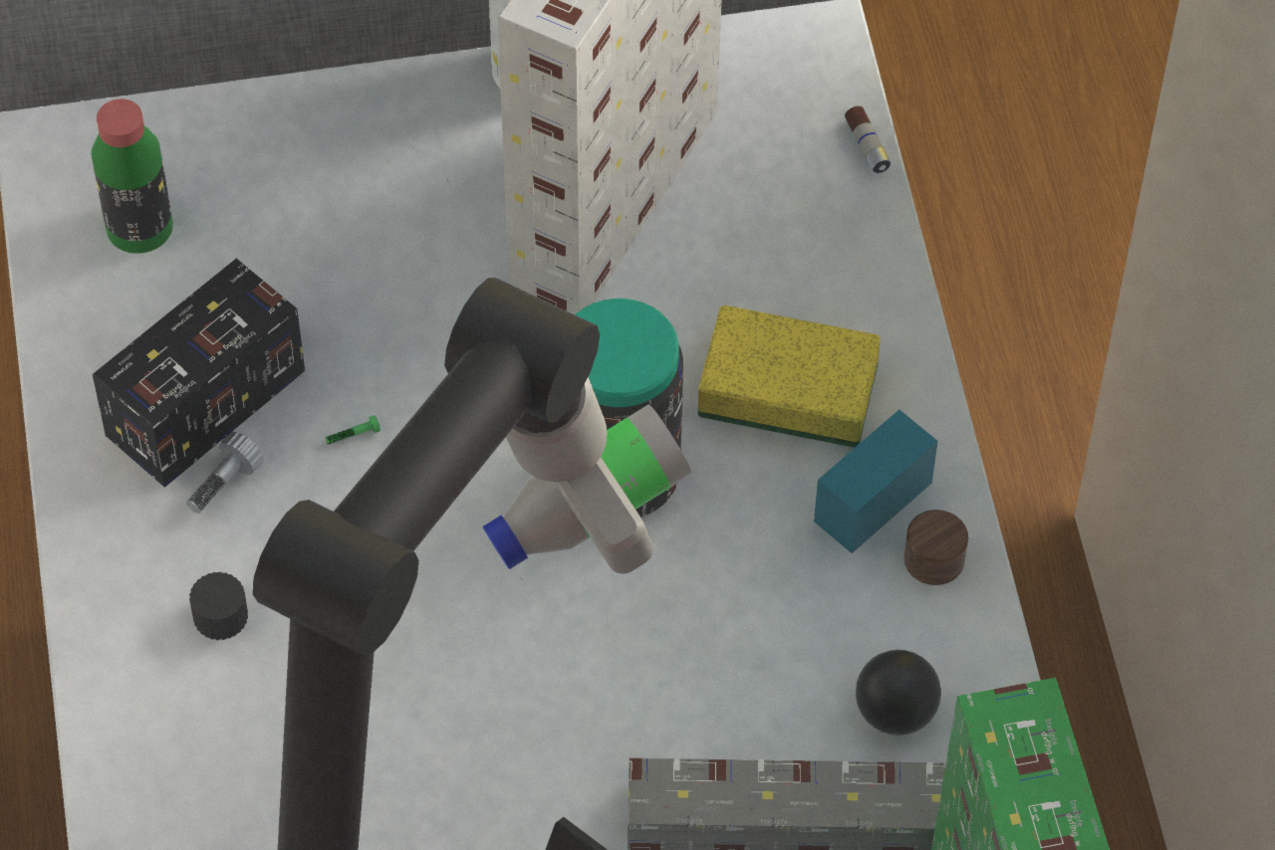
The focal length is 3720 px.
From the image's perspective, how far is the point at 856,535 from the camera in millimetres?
2379

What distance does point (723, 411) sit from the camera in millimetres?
2436

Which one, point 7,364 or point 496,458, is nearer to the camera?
point 496,458

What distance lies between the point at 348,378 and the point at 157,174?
7.27 inches

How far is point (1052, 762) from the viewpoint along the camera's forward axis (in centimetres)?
205.5

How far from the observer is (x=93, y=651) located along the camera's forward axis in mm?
2352

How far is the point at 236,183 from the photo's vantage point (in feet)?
8.363

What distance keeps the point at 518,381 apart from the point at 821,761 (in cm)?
44.3

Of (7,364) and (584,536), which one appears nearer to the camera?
(584,536)

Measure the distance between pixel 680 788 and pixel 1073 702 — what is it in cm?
104.8

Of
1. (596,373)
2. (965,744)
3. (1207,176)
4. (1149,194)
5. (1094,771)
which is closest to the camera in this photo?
(965,744)

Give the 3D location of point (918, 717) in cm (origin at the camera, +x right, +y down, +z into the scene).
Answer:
(17.3, 18.0, 229.0)

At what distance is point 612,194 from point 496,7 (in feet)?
0.567

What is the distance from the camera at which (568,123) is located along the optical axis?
2.305 meters

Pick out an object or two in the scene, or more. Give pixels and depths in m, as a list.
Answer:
- sponge [788,375]: 2.427 m
- battery [868,139]: 2.555 m

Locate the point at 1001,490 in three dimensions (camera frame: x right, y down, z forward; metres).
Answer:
(0.329, 0.059, 3.362)

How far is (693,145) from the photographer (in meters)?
2.564

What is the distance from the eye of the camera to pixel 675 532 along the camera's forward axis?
7.880 ft
